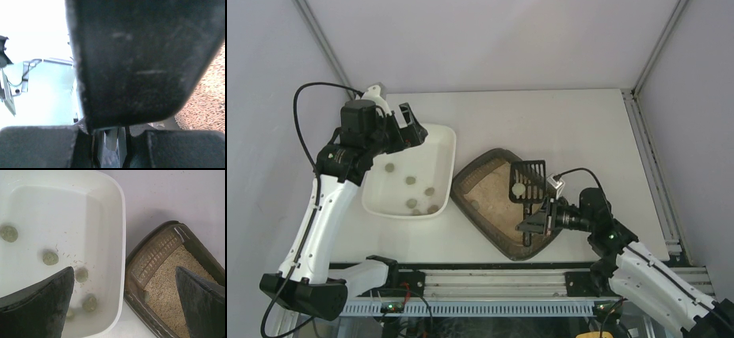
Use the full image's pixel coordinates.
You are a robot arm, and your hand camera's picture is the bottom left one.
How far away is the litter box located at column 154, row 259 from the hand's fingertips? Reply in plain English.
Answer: From the fingertips, the distance to the litter box located at column 154, row 259 comes to 0.274m.
